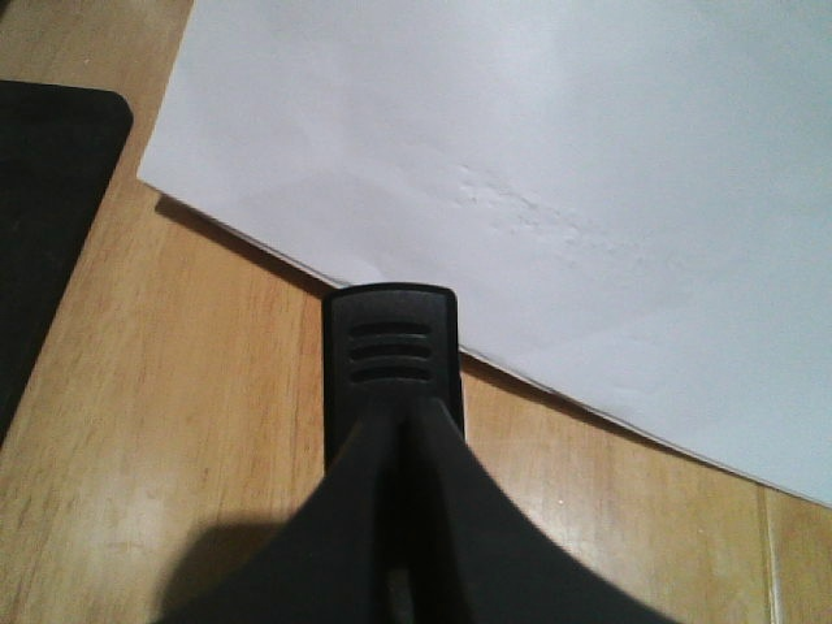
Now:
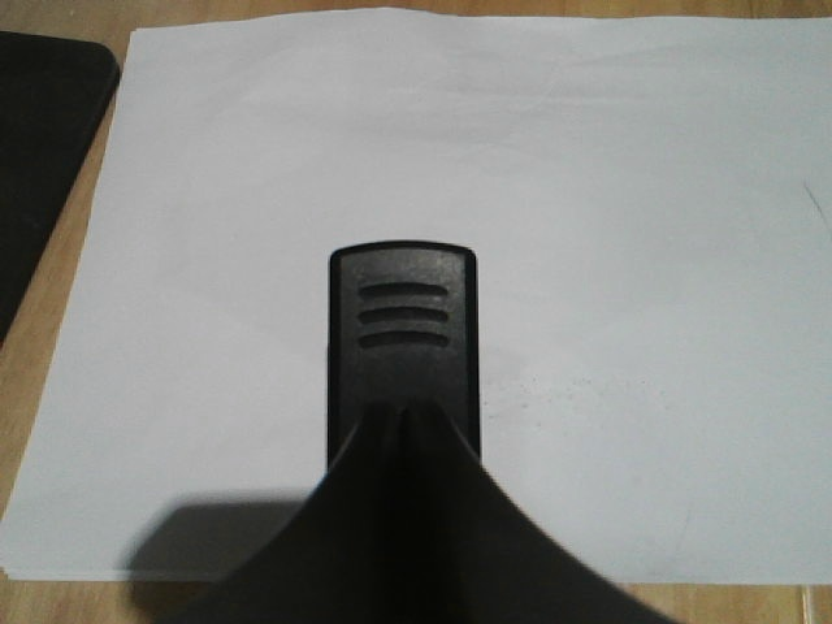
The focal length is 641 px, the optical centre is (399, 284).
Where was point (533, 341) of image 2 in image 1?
[521, 359]
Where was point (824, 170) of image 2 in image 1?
[789, 194]
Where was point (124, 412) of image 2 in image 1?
[145, 435]
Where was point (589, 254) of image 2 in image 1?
[572, 277]
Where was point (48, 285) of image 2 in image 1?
[72, 318]
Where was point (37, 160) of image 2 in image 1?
[58, 202]
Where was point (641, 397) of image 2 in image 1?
[622, 409]
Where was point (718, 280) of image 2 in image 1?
[691, 298]
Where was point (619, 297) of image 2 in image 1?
[600, 316]
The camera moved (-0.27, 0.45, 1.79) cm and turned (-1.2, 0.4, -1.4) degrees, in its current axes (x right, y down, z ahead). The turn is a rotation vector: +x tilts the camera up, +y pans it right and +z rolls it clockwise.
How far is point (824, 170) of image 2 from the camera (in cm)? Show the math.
In image 1: (789, 194)
Lens distortion: small
Without the rotation = (789, 194) rotated by (1.2, -0.4, 1.4) degrees = (786, 190)
Shift in x = 786 - 824 = -38 px
Pixels from centre = 786 - 399 = 387 px
Depth = (focal length * move right - pixels from centre * move ahead) / shift = (641 * (-0.27) - 387 * 1.79) / (-38) = (-173.07 - 692.73) / (-38) = -865.8 / (-38) = 22.8 cm
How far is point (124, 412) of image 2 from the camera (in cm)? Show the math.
In image 1: (145, 435)
Lens distortion: small
Without the rotation = (145, 435) rotated by (1.2, -0.4, 1.4) degrees = (138, 415)
Shift in x = 138 - 124 = 14 px
Pixels from centre = 138 - 399 = -261 px
Depth = (focal length * move right - pixels from centre * move ahead) / shift = (641 * (-0.27) - (-261) * 1.79) / 14 = (-173.07 - (-467.19)) / 14 = 294.12 / 14 = 21.0 cm
